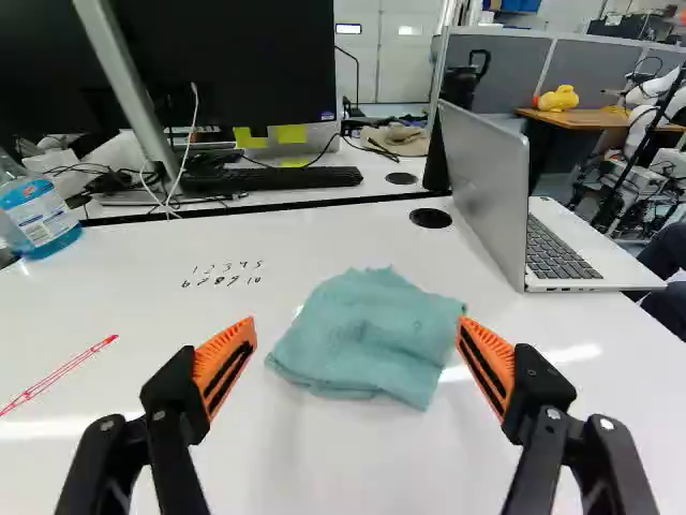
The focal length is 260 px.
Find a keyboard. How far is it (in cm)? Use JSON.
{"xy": [273, 178], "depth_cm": 62.8}
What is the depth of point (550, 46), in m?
2.020
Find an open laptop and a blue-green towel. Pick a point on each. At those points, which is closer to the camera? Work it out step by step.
Open laptop: pixel (563, 256), depth: about 41.3 cm
Blue-green towel: pixel (370, 336), depth: about 26.9 cm
Comparison: 26.9 < 41.3
Closer to the camera: blue-green towel
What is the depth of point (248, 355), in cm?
17.3
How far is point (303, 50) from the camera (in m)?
0.533
